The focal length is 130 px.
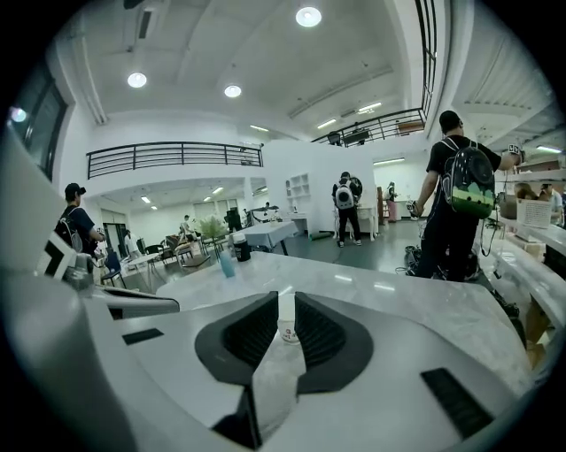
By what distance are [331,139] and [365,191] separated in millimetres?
3125

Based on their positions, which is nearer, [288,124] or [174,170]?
[174,170]

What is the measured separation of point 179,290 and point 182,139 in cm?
502.8

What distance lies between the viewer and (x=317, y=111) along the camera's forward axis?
547.2 centimetres

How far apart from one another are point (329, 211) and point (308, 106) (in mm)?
5544

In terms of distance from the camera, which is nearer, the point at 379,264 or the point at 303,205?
the point at 379,264

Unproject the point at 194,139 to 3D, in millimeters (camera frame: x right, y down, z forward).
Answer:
(-2960, -2898, 3571)

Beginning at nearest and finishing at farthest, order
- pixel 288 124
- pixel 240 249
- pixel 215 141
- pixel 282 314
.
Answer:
pixel 282 314 → pixel 240 249 → pixel 215 141 → pixel 288 124

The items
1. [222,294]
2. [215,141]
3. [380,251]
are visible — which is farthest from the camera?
[215,141]

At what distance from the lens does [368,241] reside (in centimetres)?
269.3

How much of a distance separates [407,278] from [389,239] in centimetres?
299.9

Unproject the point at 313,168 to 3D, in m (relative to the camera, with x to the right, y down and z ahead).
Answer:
(0.879, -1.699, 3.714)

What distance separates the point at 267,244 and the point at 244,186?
391.2 cm

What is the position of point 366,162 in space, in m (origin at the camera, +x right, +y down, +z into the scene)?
(2.064, -1.605, 2.835)

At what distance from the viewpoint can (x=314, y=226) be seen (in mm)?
3837

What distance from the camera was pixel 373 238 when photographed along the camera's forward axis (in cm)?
263.5

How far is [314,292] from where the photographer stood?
0.391 m

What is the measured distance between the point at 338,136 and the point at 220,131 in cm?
448.8

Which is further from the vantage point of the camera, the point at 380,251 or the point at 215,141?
the point at 215,141

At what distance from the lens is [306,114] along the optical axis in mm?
5664

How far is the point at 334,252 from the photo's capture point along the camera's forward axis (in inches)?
97.73

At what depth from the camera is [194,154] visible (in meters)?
3.599

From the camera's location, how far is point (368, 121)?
344.4 cm
